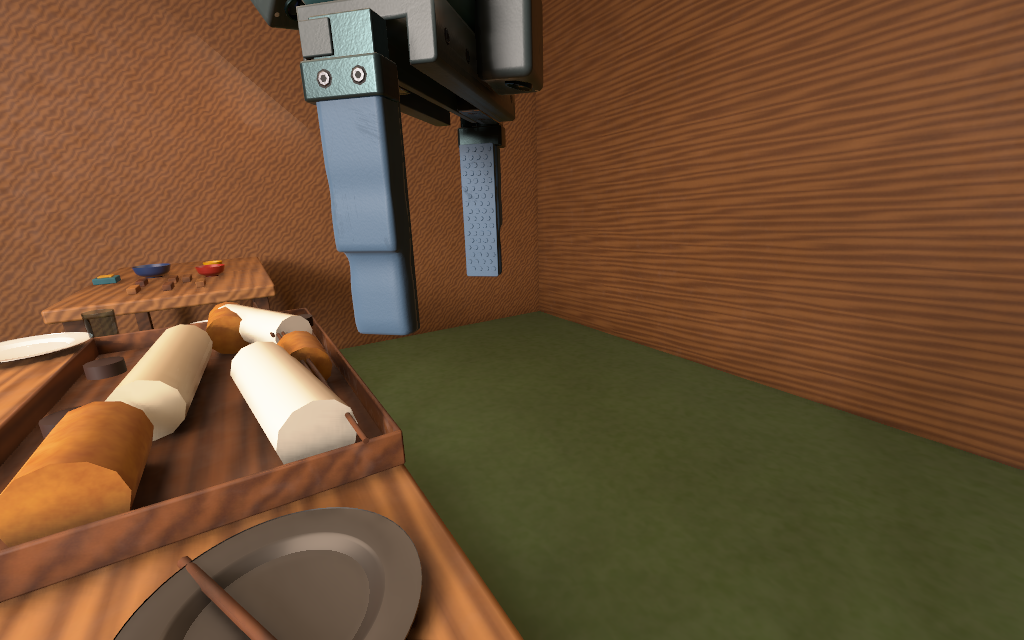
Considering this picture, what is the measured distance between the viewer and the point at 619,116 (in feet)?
10.399

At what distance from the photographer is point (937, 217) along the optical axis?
1.833 m

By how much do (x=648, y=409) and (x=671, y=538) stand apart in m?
0.938

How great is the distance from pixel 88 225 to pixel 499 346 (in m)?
2.647

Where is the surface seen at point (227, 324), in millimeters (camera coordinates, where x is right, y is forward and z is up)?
(-708, 1089, -11)

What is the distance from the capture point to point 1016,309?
168.8cm

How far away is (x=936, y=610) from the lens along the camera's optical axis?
3.879ft

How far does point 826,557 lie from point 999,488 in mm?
906

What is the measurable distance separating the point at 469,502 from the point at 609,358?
5.629 ft

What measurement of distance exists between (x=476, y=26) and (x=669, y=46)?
10.487ft

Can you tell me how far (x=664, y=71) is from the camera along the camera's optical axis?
2.800 meters

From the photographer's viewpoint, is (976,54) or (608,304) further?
(608,304)

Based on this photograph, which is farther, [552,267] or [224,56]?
[552,267]

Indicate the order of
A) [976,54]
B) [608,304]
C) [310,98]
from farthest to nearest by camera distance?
[608,304] → [976,54] → [310,98]

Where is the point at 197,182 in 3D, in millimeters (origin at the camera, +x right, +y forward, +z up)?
(-2005, 2789, 877)

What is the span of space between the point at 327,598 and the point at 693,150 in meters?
2.958

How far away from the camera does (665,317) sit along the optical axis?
3.123m

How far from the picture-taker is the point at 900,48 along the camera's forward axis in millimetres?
1842

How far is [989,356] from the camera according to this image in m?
1.772

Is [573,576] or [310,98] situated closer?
[310,98]

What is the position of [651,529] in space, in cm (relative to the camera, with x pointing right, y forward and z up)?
(47.9, 150.2, -71.9)

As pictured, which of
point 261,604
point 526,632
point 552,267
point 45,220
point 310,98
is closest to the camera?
point 310,98

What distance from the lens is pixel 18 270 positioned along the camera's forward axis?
96.47 inches
